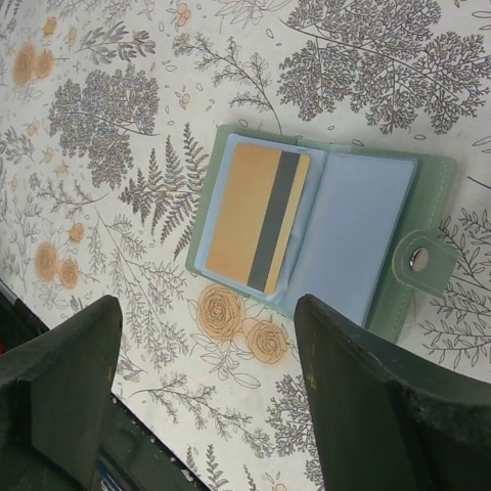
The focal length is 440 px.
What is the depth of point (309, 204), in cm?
25.3
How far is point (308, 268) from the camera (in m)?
0.250
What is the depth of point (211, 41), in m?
0.318
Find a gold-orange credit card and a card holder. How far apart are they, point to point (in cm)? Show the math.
Gold-orange credit card: at (267, 173), depth ≈ 27.0 cm
Card holder: at (399, 281), depth ≈ 20.5 cm
Difference across the image ≈ 8.1 cm
Depth difference = 27.0 − 20.5 = 6.5 cm
Total distance = √(difference across the image² + depth difference²) = √(8.1² + 6.5²) = 10.4 cm
